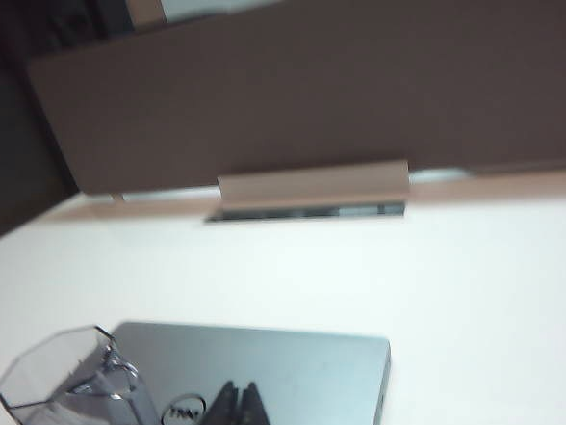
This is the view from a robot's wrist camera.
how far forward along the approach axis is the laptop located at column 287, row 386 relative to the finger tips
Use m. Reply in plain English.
Projected onto the approach axis, the distance from the fingertips to the laptop located at column 287, row 386 comes to 0.192 meters.
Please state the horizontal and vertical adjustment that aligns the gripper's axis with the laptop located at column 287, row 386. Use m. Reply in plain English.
To center the laptop located at column 287, row 386 on the tool axis, the gripper moves 0.009 meters right and 0.234 meters down.
